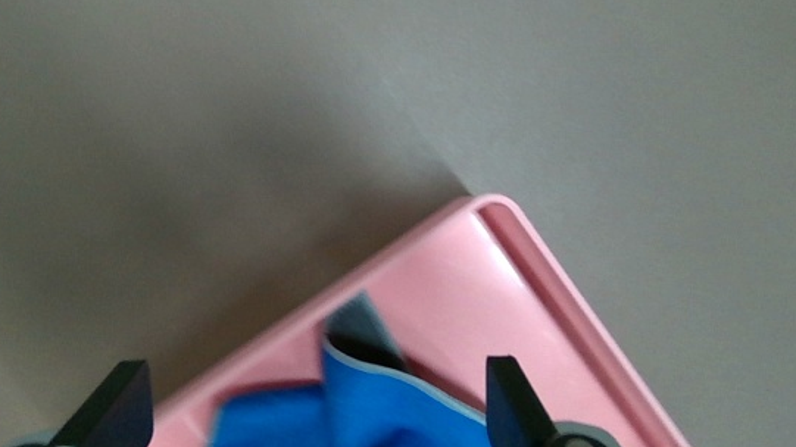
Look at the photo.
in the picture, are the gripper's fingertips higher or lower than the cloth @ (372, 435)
The gripper's fingertips are higher in the picture.
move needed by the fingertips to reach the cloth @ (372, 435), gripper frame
Move the gripper 2.2 cm right, 14.5 cm down and 19.1 cm forward.
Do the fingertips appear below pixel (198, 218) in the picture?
Yes.
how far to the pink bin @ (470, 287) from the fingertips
approx 24.0 cm
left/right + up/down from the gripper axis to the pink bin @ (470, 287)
To line the gripper up with the pink bin @ (470, 287) in its own frame, it should move 8.9 cm right and 5.3 cm down.
